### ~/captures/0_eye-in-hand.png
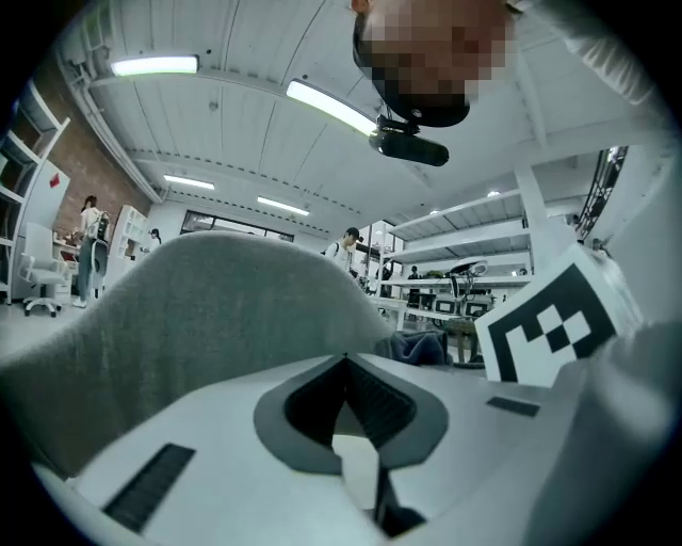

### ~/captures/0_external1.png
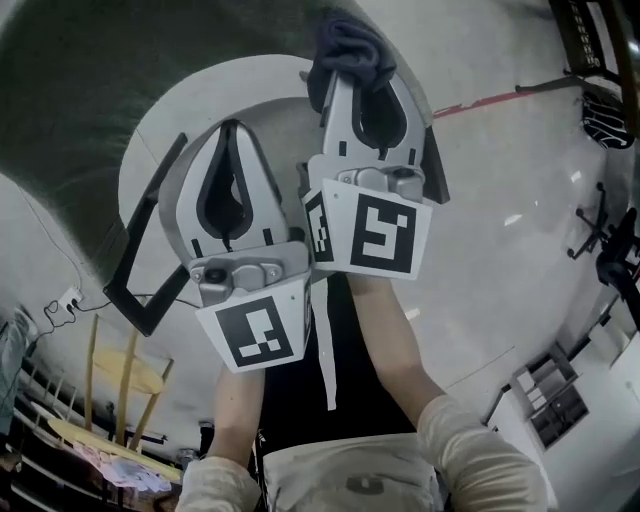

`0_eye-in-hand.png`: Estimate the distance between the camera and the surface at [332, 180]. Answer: approximately 292 cm
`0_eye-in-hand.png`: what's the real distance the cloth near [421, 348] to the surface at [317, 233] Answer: approximately 571 cm
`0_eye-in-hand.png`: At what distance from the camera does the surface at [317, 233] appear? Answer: approximately 558 cm
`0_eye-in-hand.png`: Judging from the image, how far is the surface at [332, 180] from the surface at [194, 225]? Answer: approximately 432 cm
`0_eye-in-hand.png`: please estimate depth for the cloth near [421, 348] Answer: approximately 16 cm
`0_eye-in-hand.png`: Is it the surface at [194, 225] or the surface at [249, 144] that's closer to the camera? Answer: the surface at [249, 144]
